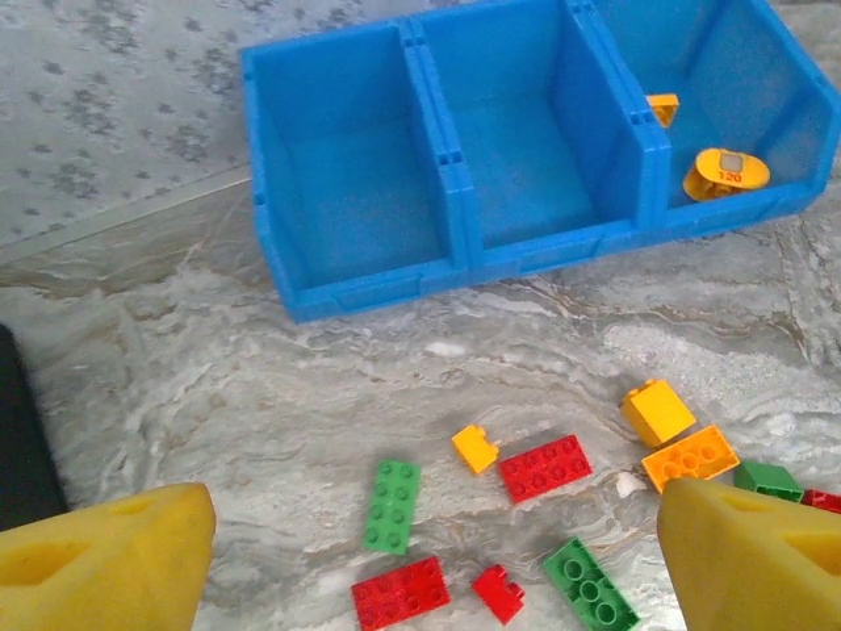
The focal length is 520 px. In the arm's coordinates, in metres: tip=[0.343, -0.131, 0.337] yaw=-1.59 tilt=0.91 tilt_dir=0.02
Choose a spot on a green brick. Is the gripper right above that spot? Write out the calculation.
Green brick: pixel (576, 575)
Spot straight below the gripper: (459, 559)
Error right in the image ≈ 0.081 m
Error up in the image ≈ -0.010 m
Image right, in the arm's axes = (cos(yaw), sin(yaw)) = (cos(-1.59), sin(-1.59)) = (-0.019, -1.000)
Image up, in the arm's axes = (-sin(yaw), cos(yaw)) = (1.000, -0.019)
Move = error right × image right + error up × image up = 0.081 × (-0.019, -1.000) + (-0.010) × (1.000, -0.019) = (-0.012, -0.081) m
New position = tip + move = (0.343, -0.131) + (-0.012, -0.081) = (0.331, -0.212) m
Distance to move = √((-0.012)² + (-0.081)²) = 0.082 m
Lined up (within 0.02 m)? 0.082 ≥ 0.02, so no
